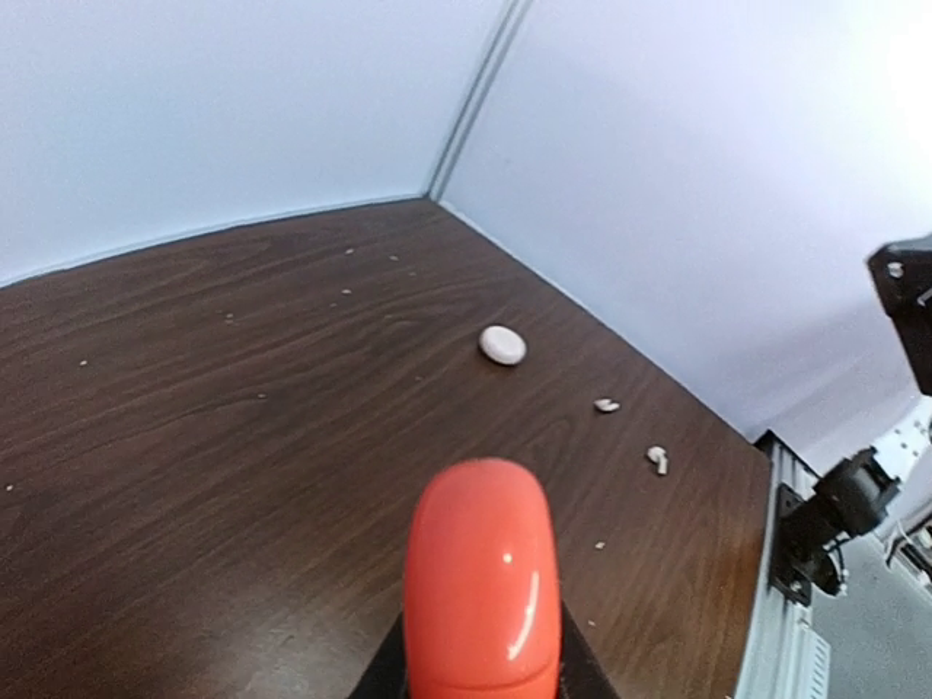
1. Would a 1 inch slot accommodate the white case at (x=504, y=345) widthwise? (yes/no)
no
2. What depth does the camera see the white case at (x=504, y=345) at?
20.7 inches
